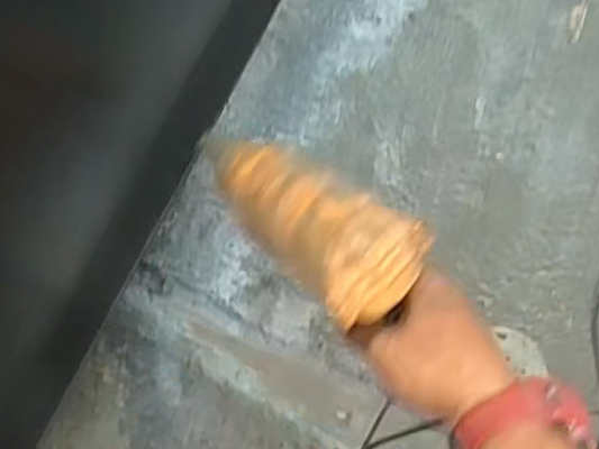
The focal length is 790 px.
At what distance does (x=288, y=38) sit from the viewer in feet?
3.642

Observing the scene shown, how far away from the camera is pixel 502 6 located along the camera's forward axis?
1069mm

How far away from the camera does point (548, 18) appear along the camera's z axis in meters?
1.060

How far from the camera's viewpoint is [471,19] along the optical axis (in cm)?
107.6

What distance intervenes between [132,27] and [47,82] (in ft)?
0.264

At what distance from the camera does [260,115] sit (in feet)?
3.735

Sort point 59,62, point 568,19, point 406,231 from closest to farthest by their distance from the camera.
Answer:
point 406,231
point 59,62
point 568,19

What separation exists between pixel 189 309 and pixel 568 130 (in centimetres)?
59.3

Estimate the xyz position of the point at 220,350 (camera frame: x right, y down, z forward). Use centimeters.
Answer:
(-11.5, 18.6, 116.9)

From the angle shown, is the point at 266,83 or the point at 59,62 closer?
the point at 59,62

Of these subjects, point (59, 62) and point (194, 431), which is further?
point (194, 431)

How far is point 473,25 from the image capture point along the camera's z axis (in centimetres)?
107.7

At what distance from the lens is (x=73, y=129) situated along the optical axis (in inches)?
25.48

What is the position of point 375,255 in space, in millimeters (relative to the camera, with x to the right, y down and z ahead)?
(44, 18, 456)

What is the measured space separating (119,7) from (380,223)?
1.030 ft

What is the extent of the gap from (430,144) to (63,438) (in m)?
0.695

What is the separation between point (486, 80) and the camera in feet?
3.566

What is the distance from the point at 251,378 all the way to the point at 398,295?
727 millimetres

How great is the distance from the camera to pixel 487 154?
43.13 inches

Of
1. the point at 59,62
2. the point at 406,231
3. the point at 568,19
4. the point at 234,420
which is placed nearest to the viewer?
the point at 406,231

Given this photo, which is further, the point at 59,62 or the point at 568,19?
the point at 568,19

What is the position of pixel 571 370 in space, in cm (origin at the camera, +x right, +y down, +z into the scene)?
(38.0, 20.5, 109.9)

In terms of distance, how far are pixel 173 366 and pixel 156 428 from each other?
97 mm
